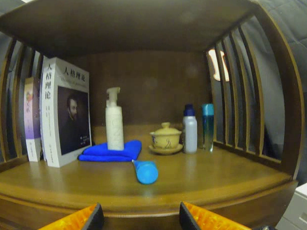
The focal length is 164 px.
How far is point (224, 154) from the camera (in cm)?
35.4
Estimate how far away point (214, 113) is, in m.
0.460
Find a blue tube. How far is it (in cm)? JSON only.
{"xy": [145, 171], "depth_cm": 22.2}
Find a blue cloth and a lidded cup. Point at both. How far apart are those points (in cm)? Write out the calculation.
Blue cloth: at (109, 151), depth ~ 36.5 cm
Lidded cup: at (165, 138), depth ~ 38.7 cm
Difference across the image ~ 13.4 cm
Depth difference = 38.7 - 36.5 = 2.2 cm
Straight-line distance = sqrt(difference across the image**2 + depth difference**2) = sqrt(13.4**2 + 2.2**2) = 13.6 cm
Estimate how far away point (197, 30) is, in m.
0.314
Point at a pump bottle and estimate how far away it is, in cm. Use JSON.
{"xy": [114, 120], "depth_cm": 40.5}
